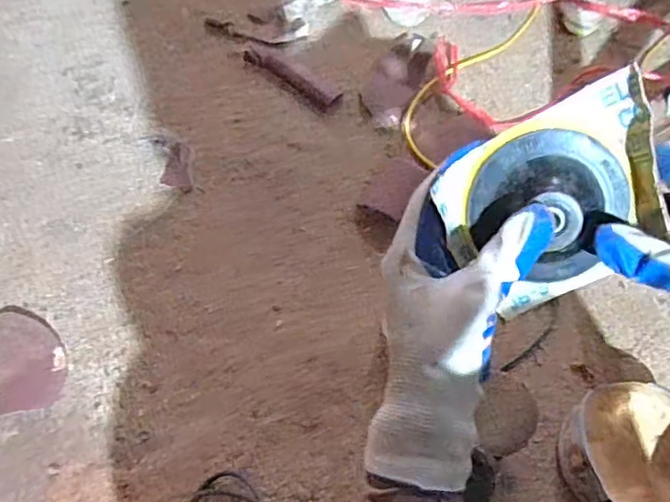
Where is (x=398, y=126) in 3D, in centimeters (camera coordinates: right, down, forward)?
(9.4, -17.2, 87.0)

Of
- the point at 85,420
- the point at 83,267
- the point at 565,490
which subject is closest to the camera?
the point at 565,490

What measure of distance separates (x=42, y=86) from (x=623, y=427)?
926 millimetres

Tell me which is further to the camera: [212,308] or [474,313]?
[212,308]

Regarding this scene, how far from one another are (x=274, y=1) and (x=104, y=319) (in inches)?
22.04

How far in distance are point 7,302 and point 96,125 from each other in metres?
0.283

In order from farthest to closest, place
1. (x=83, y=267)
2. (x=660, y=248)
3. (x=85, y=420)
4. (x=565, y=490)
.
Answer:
(x=83, y=267), (x=85, y=420), (x=565, y=490), (x=660, y=248)

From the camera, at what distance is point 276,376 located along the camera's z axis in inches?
28.26

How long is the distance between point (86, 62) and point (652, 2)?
0.890 meters

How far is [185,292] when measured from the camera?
773mm

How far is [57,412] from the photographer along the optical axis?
0.714m

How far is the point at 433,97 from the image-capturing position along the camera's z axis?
35.48 inches

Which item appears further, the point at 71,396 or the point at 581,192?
the point at 71,396

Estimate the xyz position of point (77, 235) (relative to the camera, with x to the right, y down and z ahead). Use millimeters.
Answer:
(-335, -14, 824)

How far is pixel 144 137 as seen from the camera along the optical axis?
2.930 feet

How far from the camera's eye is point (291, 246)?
0.793m

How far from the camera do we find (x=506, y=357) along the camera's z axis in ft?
2.354

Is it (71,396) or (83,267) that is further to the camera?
(83,267)

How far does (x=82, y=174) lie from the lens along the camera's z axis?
34.44 inches

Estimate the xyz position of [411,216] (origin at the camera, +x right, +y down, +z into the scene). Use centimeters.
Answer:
(4.4, -1.8, 33.7)

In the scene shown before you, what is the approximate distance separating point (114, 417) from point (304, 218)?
341 millimetres

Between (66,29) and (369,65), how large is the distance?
1.523 feet

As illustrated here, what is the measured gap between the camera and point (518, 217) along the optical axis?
0.307 meters
